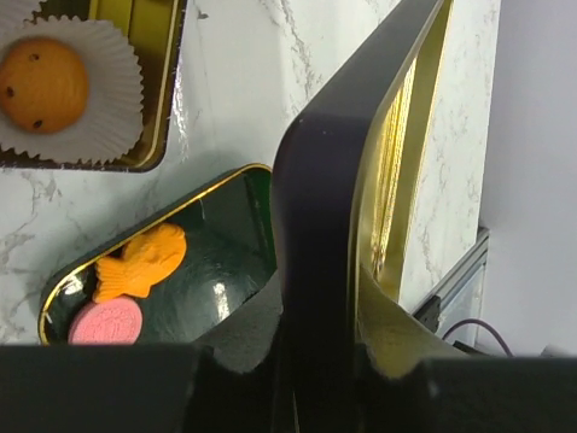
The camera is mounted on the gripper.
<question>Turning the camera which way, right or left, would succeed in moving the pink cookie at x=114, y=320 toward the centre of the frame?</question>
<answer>left</answer>
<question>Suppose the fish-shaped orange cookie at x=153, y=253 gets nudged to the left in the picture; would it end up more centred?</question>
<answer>no</answer>
